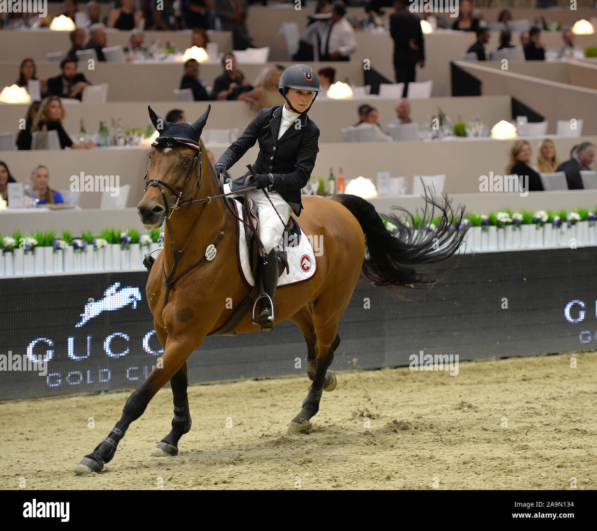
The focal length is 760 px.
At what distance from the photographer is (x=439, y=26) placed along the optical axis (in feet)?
62.6

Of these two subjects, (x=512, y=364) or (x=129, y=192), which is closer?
(x=512, y=364)

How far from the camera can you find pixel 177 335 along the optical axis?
4.81 metres

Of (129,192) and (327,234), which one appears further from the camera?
(129,192)

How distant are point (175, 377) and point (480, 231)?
4.65 metres

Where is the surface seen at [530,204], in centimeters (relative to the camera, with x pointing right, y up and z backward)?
(324, 85, -1066)

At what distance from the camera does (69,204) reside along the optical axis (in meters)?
9.77

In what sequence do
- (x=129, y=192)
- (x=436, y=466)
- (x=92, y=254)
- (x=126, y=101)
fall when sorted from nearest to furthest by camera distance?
1. (x=436, y=466)
2. (x=92, y=254)
3. (x=129, y=192)
4. (x=126, y=101)

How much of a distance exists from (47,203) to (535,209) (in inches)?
256

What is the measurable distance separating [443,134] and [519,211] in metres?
3.87

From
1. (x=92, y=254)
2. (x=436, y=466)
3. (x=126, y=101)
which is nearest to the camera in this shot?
(x=436, y=466)

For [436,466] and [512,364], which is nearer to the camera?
[436,466]

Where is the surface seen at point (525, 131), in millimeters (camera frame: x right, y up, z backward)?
(4070, 2399, -13664)

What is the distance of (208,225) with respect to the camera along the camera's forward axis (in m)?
4.89

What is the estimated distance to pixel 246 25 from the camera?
60.6 ft

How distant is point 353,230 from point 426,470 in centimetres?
230

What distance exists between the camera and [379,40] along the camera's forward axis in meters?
17.5

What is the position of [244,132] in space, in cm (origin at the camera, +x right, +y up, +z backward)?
(-39, 95, -549)

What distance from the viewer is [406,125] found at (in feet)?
41.1

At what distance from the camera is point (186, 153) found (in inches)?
175

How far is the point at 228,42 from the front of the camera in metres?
17.6

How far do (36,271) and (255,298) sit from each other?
2.92 metres
